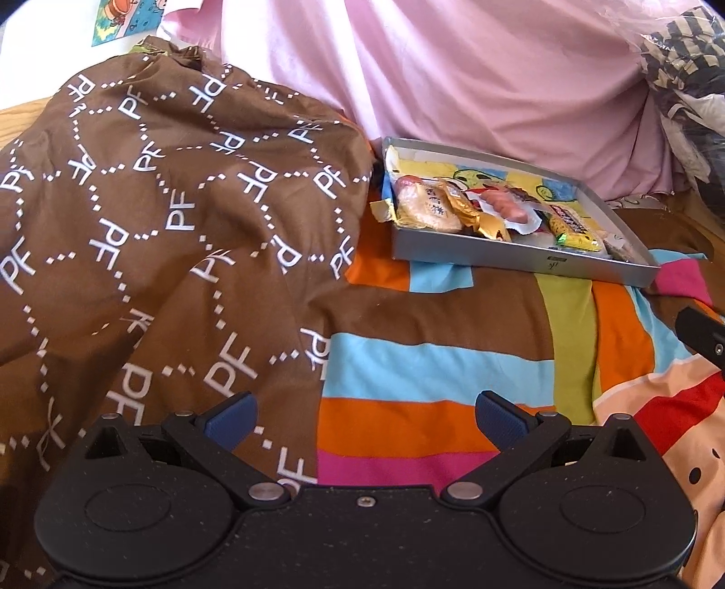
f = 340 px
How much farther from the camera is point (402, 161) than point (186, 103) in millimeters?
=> 245 mm
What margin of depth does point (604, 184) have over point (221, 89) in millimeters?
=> 250 mm
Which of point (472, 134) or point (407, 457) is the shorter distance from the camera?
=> point (407, 457)
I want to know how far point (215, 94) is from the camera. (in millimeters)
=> 217 mm
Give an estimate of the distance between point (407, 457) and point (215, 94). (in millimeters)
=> 311 mm
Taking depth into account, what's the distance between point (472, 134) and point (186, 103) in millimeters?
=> 400 mm
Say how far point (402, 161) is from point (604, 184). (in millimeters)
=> 377 mm
